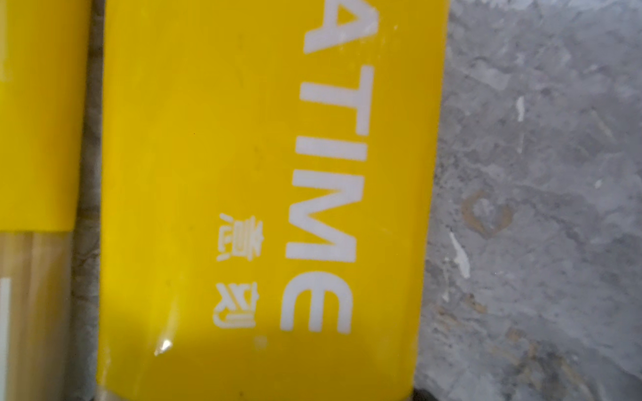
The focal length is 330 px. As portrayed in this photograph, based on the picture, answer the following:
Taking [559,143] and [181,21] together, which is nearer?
[181,21]

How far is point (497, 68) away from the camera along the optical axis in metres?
0.11

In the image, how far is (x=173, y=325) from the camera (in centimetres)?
6.2

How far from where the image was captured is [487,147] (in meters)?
0.10

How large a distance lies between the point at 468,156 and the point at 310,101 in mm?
56

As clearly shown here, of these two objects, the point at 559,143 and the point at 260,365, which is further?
the point at 559,143

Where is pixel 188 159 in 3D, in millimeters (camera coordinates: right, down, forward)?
(-28, -8, 67)

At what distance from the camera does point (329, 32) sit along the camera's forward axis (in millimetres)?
69

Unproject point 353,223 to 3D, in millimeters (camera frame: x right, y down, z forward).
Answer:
(6, 5, 72)

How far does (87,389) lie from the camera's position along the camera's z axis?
84mm

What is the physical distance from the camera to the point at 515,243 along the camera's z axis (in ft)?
0.35

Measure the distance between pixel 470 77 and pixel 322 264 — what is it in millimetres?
70

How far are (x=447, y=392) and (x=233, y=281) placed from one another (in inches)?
2.96

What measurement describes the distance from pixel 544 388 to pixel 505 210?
0.164 ft

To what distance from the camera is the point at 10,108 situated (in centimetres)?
6.3

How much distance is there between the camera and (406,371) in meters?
0.08

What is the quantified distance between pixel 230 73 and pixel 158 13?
0.02 meters

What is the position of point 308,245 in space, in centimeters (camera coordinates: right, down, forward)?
(-0.3, 0.9, 6.9)

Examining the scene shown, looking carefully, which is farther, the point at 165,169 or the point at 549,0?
the point at 549,0

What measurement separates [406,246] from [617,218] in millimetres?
71

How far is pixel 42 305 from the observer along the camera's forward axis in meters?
0.07
